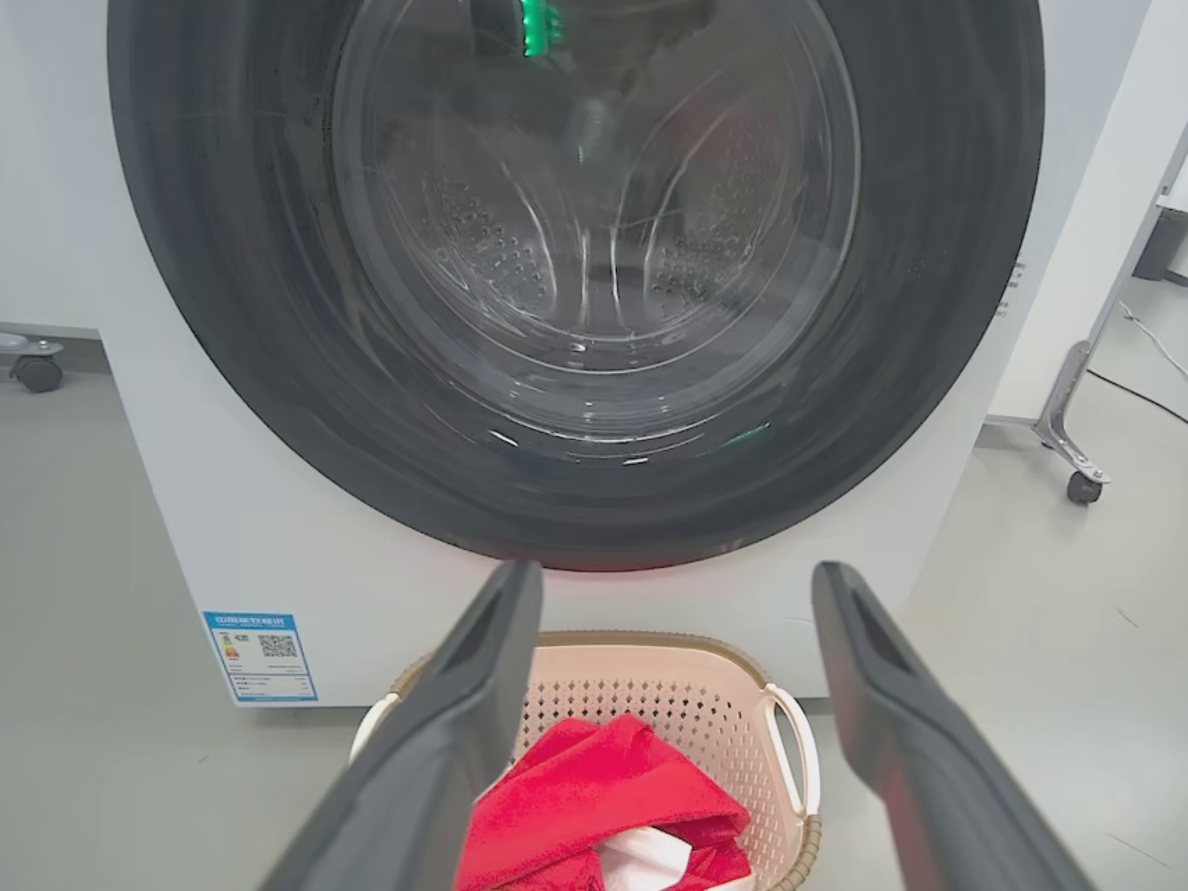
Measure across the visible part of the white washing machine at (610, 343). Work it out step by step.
Actual size ≈ 51.8 cm
Opposite edges: (105, 343), (979, 343)
Size in pixels = 979 − 105 = 874 px
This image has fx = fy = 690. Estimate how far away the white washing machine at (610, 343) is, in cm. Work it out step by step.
Depth = focal length × actual size ÷ size in pixels = 690 × 51.8 ÷ 874 = 40.9 cm
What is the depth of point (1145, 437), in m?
1.337
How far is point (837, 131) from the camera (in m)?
0.364
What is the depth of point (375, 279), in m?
0.390
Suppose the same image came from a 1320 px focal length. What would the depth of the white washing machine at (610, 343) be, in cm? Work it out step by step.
Depth = focal length × actual size ÷ size in pixels = 1320 × 51.8 ÷ 874 = 78.2 cm
